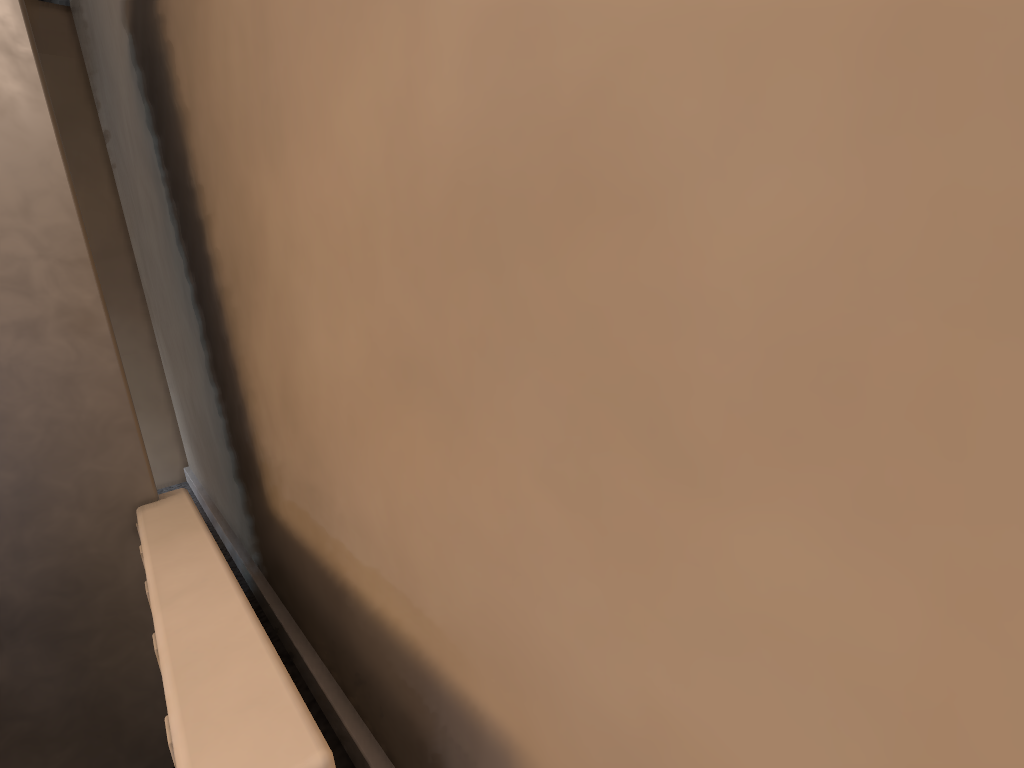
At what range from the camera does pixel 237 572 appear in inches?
71.38

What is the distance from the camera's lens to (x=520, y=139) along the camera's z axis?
1.008 feet

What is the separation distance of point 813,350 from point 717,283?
51 mm

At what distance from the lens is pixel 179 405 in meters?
2.673

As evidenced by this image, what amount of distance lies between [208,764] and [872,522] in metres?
0.449

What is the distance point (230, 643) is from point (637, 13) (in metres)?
0.604

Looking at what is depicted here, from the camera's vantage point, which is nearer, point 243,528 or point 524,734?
point 524,734

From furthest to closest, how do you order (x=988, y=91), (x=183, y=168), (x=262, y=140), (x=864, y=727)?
(x=183, y=168), (x=262, y=140), (x=864, y=727), (x=988, y=91)

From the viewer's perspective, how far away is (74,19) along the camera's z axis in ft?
8.600

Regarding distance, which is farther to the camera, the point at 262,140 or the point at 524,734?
the point at 262,140

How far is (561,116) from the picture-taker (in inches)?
10.99

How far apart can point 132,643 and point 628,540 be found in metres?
1.111

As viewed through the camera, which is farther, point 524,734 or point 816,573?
point 524,734

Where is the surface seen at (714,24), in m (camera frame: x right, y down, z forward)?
(0.085, -0.150, 0.207)

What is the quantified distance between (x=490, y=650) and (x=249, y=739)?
0.684ft

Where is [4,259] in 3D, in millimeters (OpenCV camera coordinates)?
(-843, -207, 825)

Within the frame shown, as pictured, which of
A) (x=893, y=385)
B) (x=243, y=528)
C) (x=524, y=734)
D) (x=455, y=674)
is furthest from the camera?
(x=243, y=528)

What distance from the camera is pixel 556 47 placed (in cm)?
27.2

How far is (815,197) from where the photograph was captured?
0.193 meters

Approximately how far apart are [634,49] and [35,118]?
43.02 inches

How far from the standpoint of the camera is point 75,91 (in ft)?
8.794

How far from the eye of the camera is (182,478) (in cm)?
307.4

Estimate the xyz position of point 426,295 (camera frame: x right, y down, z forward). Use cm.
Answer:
(-7.5, -7.7, 43.4)
